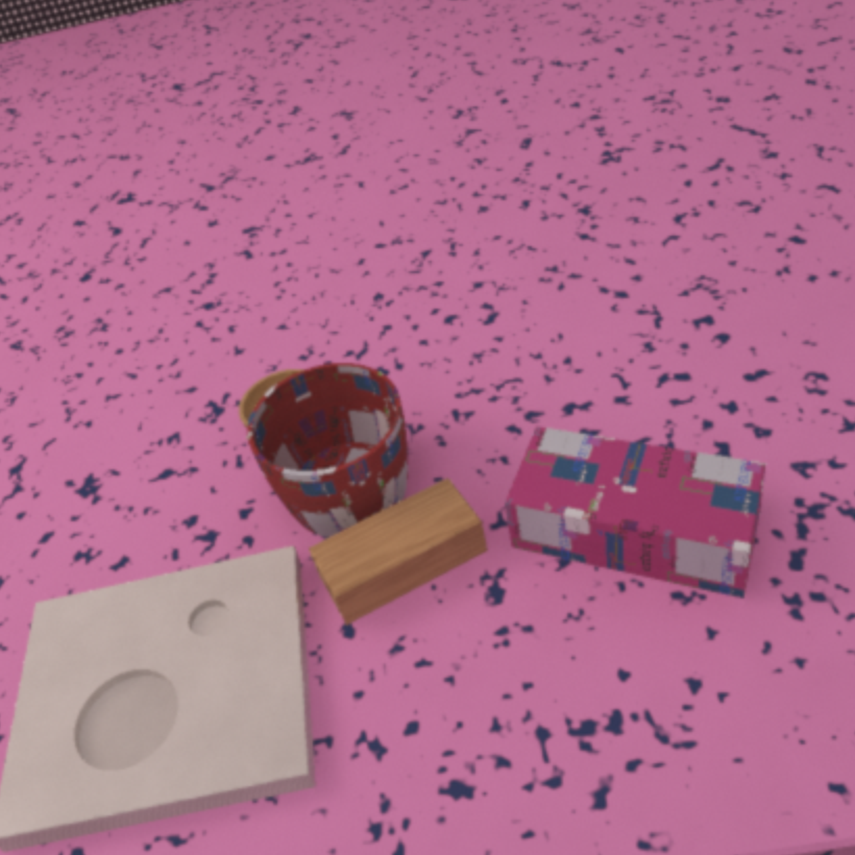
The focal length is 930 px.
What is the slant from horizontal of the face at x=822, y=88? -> about 0 deg
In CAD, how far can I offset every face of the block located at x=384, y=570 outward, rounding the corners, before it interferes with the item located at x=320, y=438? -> about 0.3in
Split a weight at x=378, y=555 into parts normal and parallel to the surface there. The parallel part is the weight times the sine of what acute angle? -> about 0 deg
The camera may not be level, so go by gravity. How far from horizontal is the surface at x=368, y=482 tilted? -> about 85 deg
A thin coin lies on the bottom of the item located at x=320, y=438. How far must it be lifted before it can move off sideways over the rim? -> about 2.0in
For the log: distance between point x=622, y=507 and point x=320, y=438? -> about 6.9in
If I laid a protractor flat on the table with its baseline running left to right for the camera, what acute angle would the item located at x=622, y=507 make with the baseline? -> about 22 deg
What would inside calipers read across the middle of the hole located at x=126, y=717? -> about 1.9in
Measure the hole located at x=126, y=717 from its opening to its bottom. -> about 0.2in
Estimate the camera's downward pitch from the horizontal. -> about 44 deg
